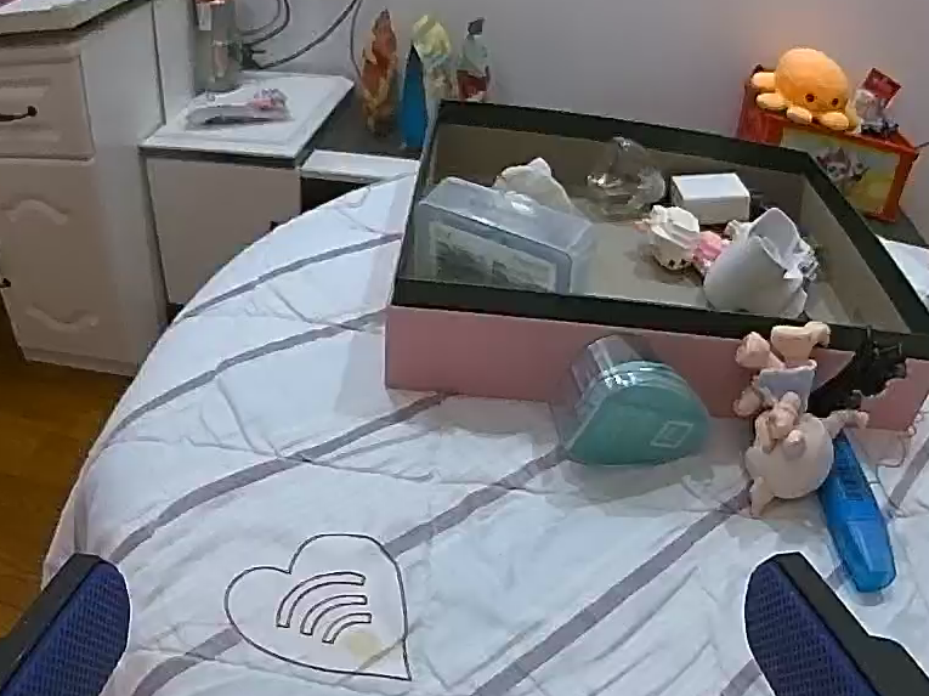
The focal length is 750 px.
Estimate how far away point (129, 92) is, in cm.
116.7
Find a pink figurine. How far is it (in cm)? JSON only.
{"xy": [789, 426], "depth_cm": 28.7}
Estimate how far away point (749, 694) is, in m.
0.23
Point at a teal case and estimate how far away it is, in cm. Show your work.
Pixel: (626, 402)
Edges: (562, 400), (701, 400)
Size in the image = 701 − 562 = 139 px
Physical size ≈ 6.0 cm
Depth = focal length × physical size / size in the image = 750 × 6.0 / 139 = 32.4 cm
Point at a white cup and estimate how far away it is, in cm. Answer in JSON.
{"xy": [753, 269], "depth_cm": 37.9}
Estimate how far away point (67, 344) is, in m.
1.37
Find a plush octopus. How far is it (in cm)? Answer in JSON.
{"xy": [814, 86], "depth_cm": 115.5}
